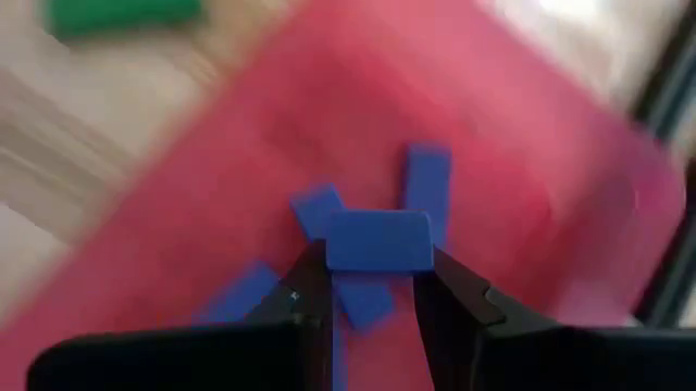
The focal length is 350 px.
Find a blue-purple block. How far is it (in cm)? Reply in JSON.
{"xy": [378, 241], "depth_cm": 7.8}
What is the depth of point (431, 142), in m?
0.212
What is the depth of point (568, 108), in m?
0.231
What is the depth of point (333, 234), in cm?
7.9
